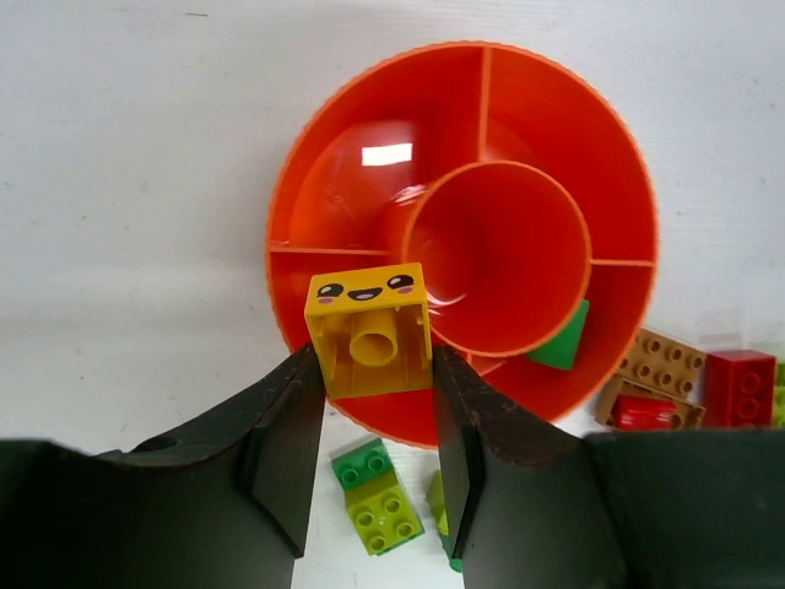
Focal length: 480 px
Q1. real length of the green brick located at (369, 460) in centimeters?
A1. 2.9

Q2. How much is the width of the green brick located at (369, 460) in centimeters?
A2. 1.8

Q3. From where this photo was taken, how far away is the green brick located at (369, 460) in centimeters?
A3. 26.7

